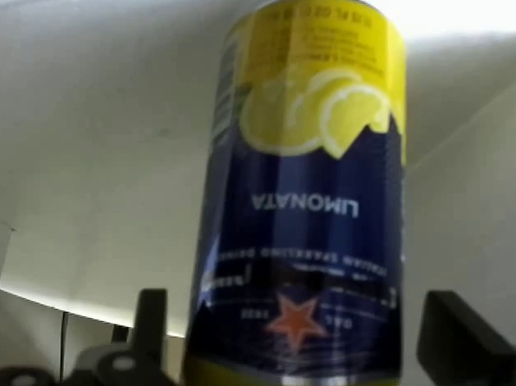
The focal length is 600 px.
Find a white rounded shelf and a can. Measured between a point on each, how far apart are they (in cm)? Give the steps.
White rounded shelf: pixel (46, 138), depth: about 28.2 cm
Can: pixel (301, 194), depth: about 14.9 cm
Difference in the image plane: about 10.1 cm
Depth difference = 28.2 - 14.9 = 13.3 cm
Distance = sqrt(difference in the image plane^2 + depth difference^2) = sqrt(10.1^2 + 13.3^2) = 16.7 cm
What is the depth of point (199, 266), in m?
0.17
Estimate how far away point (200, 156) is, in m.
0.28
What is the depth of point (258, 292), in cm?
14.4
